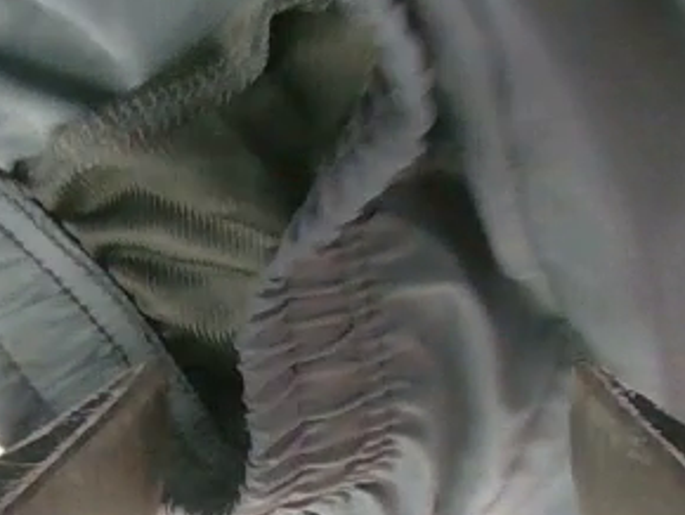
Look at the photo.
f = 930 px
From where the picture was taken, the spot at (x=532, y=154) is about 16.2 centimetres away.
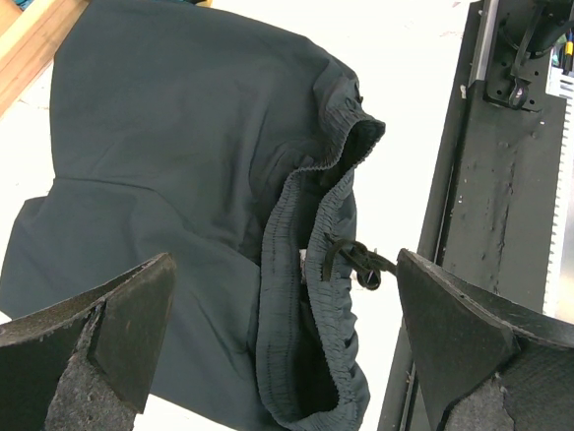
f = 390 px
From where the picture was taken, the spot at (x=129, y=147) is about 37.5 centimetres away.
